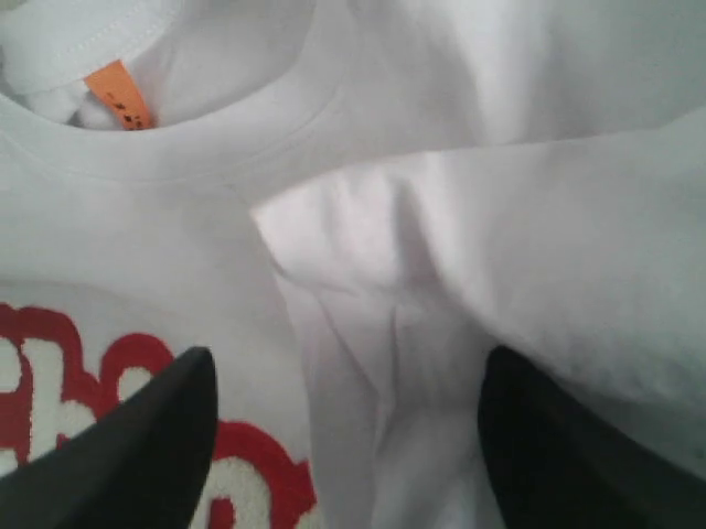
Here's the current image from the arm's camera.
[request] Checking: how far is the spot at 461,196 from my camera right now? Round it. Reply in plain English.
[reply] The spot at 461,196 sits about 11 centimeters away.
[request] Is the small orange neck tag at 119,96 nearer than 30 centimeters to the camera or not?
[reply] Yes
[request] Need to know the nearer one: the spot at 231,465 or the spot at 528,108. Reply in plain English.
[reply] The spot at 528,108 is closer to the camera.
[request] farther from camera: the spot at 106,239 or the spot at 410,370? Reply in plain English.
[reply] Probably the spot at 106,239.
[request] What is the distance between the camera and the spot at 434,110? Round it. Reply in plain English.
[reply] I'd say 12 centimeters.
